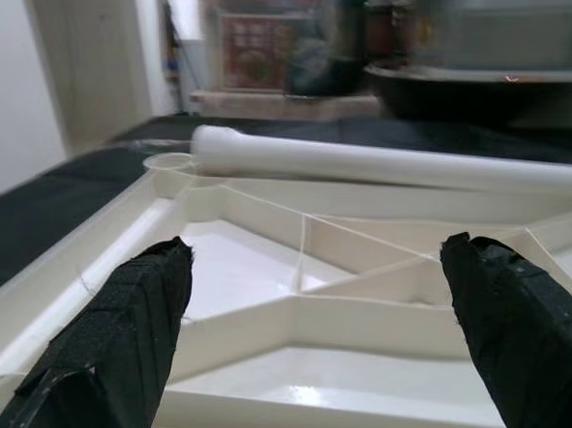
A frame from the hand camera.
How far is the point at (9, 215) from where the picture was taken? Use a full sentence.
From the viewpoint of this photo, the point at (9, 215) is 37.2 centimeters away.
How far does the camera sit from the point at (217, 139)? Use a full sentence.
The scene depth at the point at (217, 139) is 36.6 centimeters.
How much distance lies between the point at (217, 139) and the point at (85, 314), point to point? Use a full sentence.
The distance from the point at (217, 139) to the point at (85, 314) is 31.1 centimeters.
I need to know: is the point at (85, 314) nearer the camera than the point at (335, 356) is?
Yes
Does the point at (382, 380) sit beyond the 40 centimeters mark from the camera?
No
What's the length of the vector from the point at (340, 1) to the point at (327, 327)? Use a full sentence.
distance from the point at (340, 1) to the point at (327, 327) is roughly 97.0 centimeters
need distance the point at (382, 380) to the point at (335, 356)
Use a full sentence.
Between the point at (382, 380) and the point at (335, 356), the distance is 2.3 centimeters.
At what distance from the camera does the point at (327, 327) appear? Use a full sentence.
The camera is separated from the point at (327, 327) by 19.8 centimeters.
